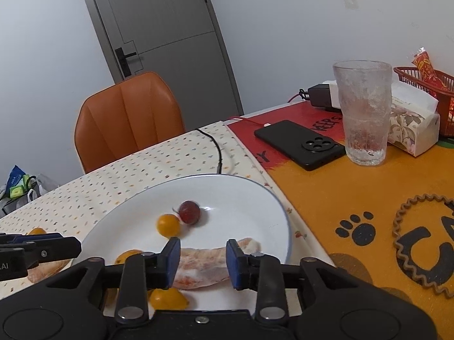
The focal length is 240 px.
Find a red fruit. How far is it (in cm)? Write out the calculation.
Pixel: (189, 212)
Edges: (178, 207), (200, 218)
Span in pixels = √((200 - 178)² + (218 - 207)²) = 25 px
Actual span ≈ 2.5 cm
Depth = focal length · actual span / span in pixels = 240 · 2.5 / 25 = 24.0 cm
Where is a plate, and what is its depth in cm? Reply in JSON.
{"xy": [259, 204], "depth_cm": 21.8}
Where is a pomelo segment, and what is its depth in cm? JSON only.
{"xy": [201, 262], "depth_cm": 19.0}
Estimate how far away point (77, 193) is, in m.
0.461
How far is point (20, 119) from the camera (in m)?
1.557
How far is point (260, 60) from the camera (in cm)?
123.2
